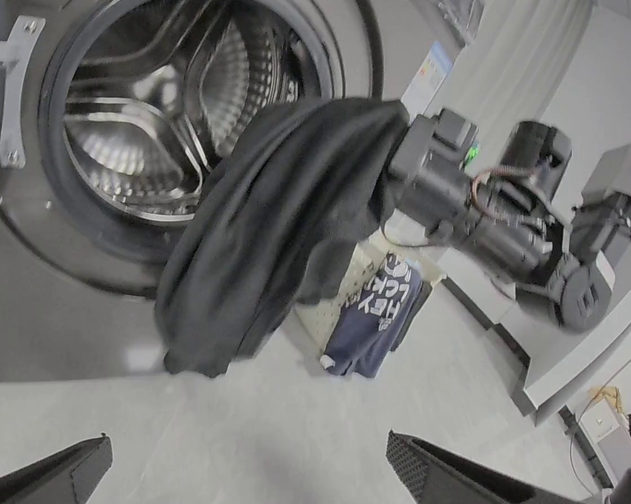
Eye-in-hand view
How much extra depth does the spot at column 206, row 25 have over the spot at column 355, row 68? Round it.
9 centimeters

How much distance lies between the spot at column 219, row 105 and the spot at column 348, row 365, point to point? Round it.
68 centimeters

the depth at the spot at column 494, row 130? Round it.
171 centimeters

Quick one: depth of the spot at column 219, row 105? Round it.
55 centimeters

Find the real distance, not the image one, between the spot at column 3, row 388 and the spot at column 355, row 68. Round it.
71 centimeters

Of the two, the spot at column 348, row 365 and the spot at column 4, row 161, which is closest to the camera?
The spot at column 4, row 161

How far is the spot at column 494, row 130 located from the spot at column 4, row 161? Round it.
218 centimeters

